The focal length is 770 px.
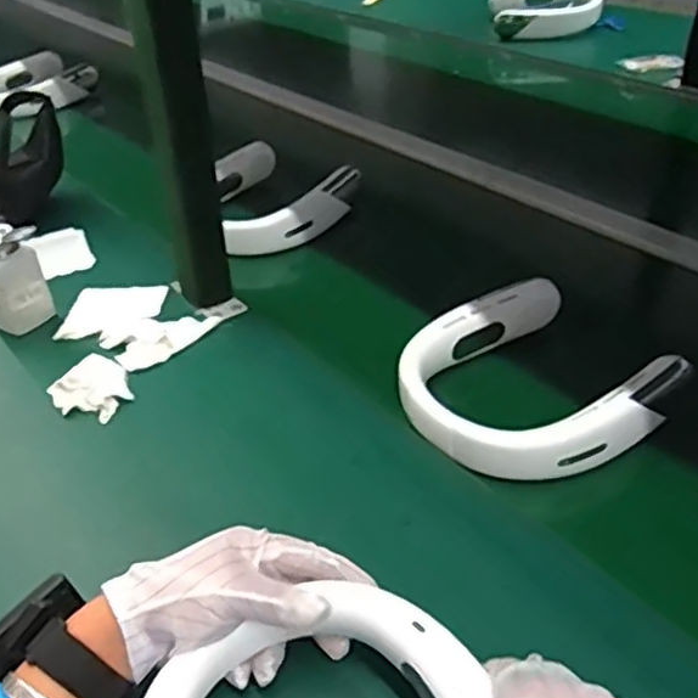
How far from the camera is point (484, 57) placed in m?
1.530

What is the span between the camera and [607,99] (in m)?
1.396

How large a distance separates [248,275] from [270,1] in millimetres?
1559

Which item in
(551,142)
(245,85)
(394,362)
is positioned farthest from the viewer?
(551,142)

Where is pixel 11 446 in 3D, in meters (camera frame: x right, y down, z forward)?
(-0.293, 0.085, 0.642)

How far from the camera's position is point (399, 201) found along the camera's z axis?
4.172 ft

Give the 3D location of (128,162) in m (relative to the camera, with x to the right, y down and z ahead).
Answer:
(-0.438, -0.370, 1.507)

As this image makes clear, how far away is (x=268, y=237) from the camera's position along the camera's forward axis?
0.878 meters

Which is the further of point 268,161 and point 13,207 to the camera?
point 268,161

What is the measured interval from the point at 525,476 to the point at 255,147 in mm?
644

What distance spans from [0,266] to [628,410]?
0.580 metres

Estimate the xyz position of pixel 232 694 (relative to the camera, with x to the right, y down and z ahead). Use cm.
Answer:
(-6.8, 20.3, 43.8)

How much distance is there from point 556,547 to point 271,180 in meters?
0.820

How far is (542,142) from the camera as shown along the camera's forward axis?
2114 mm

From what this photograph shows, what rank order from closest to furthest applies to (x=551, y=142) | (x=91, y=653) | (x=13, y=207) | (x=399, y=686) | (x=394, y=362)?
(x=91, y=653) → (x=399, y=686) → (x=394, y=362) → (x=13, y=207) → (x=551, y=142)

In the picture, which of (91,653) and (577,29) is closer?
(91,653)

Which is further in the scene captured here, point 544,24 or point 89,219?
point 544,24

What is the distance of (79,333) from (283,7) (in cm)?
167.7

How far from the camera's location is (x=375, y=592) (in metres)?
0.432

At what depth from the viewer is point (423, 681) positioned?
0.404 metres

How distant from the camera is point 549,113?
205.5cm

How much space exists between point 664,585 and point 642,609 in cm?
2.5

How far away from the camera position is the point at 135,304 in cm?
78.7
